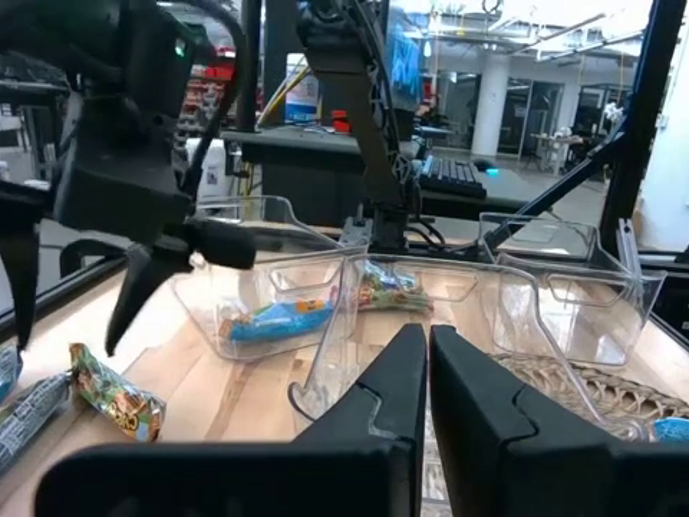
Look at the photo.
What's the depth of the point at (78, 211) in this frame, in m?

0.237 m

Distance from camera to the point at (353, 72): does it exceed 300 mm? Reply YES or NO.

YES

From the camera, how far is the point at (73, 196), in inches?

9.2 in

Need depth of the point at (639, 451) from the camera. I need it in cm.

3.3 cm

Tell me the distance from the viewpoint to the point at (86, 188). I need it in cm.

23.4 cm

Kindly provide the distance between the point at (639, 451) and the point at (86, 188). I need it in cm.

25.3 cm

